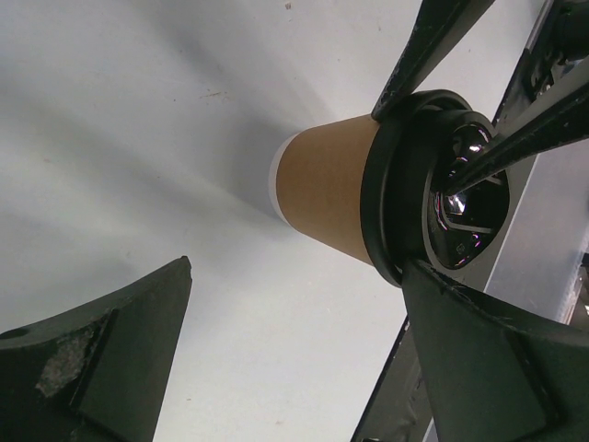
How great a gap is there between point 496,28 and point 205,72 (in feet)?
1.07

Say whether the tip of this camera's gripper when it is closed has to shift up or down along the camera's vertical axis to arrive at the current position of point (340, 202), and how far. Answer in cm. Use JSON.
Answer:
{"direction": "up", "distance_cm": 2.8}

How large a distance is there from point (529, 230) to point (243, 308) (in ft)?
1.48

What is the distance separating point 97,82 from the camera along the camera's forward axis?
15.1 cm

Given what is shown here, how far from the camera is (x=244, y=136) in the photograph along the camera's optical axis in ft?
0.66

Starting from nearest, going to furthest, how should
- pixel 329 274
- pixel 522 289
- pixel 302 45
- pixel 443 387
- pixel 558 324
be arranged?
pixel 558 324, pixel 443 387, pixel 302 45, pixel 329 274, pixel 522 289

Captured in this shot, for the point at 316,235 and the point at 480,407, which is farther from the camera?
the point at 316,235

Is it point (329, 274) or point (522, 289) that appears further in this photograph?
point (522, 289)

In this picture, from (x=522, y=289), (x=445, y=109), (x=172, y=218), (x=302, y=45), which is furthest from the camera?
(x=522, y=289)

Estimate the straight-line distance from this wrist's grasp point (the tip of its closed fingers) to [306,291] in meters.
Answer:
0.10

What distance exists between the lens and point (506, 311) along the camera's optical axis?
0.09 m

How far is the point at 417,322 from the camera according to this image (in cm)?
12.9

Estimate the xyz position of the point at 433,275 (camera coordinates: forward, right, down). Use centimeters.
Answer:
(11.8, 4.5, 1.7)

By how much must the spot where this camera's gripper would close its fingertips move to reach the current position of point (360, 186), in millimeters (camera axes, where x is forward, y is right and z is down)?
(1, 28, -33)

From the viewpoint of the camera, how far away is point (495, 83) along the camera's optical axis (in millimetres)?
375

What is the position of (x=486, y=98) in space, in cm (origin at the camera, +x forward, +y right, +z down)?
(36.7, 19.4, -12.9)

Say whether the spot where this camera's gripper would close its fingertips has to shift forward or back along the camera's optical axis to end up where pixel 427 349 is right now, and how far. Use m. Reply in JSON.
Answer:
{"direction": "back", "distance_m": 0.031}

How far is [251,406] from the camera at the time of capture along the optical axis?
0.23 metres

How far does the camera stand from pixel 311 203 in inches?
7.19

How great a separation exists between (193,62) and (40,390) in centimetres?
15.7

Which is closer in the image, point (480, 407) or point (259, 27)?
point (480, 407)

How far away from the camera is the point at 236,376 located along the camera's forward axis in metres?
0.22

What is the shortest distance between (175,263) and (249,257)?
8.0cm

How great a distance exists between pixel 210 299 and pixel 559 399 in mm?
170

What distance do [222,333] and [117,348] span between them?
12.5 cm

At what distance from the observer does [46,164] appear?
0.14 meters

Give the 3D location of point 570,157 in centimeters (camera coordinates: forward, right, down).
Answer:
(56.2, 43.0, -10.5)
